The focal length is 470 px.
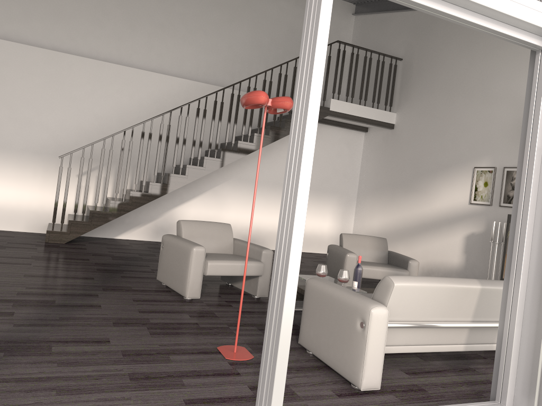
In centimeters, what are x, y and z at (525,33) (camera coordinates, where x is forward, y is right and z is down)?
(265, 144, -86)

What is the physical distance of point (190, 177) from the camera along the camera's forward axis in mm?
7671

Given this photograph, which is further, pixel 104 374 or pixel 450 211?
pixel 450 211

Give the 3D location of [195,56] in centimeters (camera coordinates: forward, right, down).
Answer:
(965, -156, -265)

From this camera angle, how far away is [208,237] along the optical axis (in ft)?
17.1

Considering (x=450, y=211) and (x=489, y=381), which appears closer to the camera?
(x=489, y=381)

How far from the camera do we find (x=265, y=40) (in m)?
10.3

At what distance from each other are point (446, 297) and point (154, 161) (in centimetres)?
636

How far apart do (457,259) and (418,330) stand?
15.7 ft

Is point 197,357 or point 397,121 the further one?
point 397,121

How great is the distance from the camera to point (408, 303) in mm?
2941

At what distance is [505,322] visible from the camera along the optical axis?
2763 millimetres

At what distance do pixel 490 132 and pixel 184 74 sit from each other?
5831 mm

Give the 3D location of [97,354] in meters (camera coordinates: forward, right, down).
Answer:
(2.90, -1.07, 1.05)

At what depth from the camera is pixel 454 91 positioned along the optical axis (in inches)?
311

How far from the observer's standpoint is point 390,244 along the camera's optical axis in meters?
8.95

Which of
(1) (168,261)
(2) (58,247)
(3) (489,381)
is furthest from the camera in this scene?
(2) (58,247)

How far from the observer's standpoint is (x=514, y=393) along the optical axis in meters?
2.72

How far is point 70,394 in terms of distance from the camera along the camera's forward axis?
2349 millimetres

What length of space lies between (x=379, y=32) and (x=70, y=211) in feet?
23.6

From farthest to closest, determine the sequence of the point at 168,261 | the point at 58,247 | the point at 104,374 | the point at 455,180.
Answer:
1. the point at 455,180
2. the point at 58,247
3. the point at 168,261
4. the point at 104,374

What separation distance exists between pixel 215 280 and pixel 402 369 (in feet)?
9.16

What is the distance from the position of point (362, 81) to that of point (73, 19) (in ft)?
18.1
